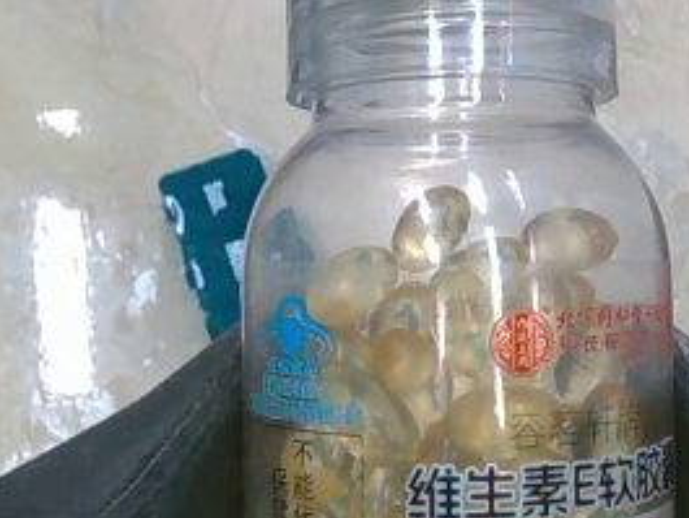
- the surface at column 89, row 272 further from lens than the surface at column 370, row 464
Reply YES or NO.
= YES
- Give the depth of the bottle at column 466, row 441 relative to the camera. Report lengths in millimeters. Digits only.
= 98
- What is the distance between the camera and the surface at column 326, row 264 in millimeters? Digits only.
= 106
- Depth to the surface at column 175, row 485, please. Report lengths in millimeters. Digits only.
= 94
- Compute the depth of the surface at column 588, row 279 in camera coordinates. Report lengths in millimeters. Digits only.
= 104
